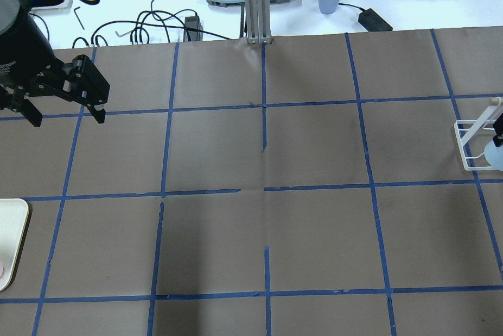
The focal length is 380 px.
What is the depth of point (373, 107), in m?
0.956
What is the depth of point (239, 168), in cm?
91.0
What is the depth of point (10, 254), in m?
0.845
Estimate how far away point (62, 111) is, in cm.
101.3
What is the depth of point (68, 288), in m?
0.807
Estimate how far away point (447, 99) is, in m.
0.954
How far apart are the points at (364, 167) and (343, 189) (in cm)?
7.8
